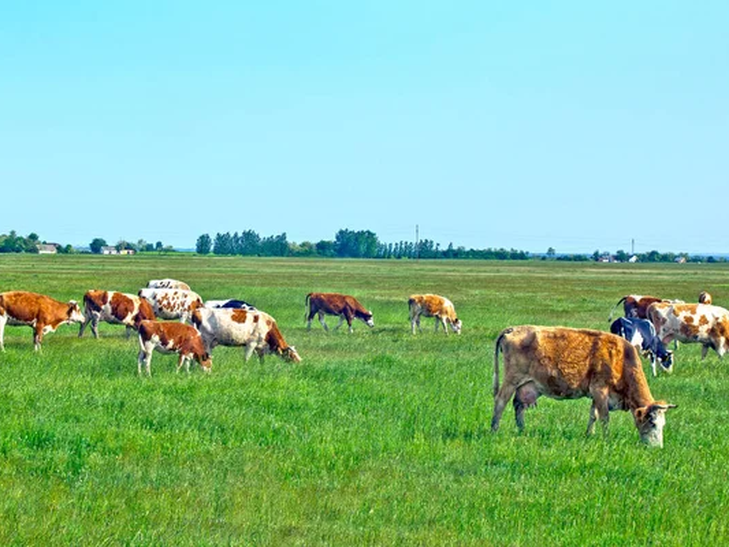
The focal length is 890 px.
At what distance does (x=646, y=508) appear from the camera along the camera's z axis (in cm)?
968

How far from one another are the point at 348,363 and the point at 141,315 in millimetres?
9203

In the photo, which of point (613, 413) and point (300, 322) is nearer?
point (613, 413)

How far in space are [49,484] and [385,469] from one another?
392 cm

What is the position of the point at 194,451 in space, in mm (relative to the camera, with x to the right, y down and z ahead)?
(-2209, 2325, 11551)

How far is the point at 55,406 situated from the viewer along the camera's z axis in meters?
13.9

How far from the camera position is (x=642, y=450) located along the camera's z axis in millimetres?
12169

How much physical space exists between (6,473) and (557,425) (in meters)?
8.12

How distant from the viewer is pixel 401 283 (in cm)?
7452

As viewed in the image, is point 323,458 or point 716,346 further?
point 716,346

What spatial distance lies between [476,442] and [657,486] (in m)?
2.69

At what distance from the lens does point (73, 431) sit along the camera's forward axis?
12119mm

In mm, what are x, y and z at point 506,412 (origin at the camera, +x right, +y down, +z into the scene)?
(2408, 2350, 15037)

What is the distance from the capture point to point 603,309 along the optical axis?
45.8 metres

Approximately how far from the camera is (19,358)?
20.2m

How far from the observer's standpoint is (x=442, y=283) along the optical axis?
76913mm

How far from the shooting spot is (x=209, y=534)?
27.9 feet

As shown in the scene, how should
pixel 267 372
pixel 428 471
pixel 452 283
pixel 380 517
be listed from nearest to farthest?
pixel 380 517
pixel 428 471
pixel 267 372
pixel 452 283

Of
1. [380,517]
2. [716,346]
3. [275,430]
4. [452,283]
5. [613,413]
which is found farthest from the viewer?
[452,283]

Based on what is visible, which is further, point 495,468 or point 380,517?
point 495,468

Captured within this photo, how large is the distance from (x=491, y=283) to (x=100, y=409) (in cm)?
6738

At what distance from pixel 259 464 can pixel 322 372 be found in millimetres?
8241

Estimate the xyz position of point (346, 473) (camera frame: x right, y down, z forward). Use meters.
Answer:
(-0.21, 2.42, 10.72)
